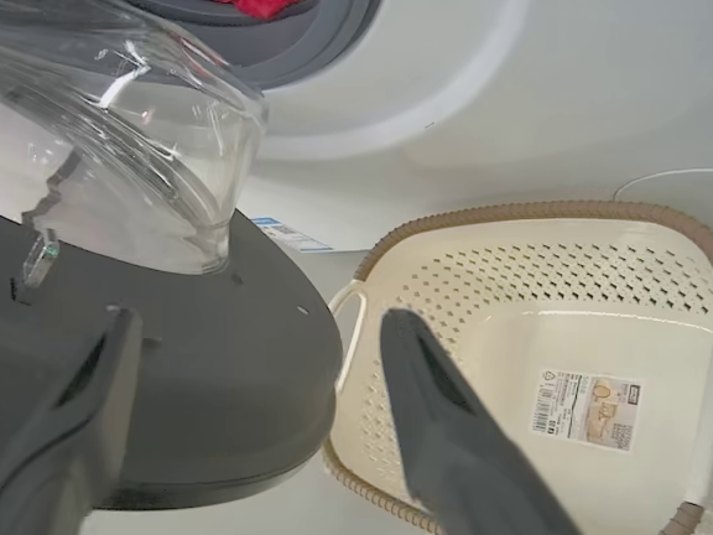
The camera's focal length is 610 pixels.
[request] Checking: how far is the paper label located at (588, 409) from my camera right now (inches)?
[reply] 21.7 inches.
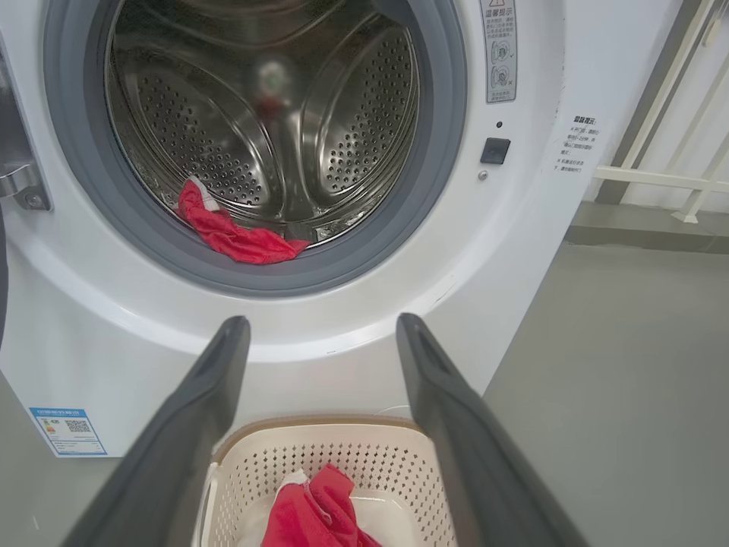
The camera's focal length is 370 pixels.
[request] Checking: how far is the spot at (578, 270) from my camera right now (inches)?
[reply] 45.9 inches.
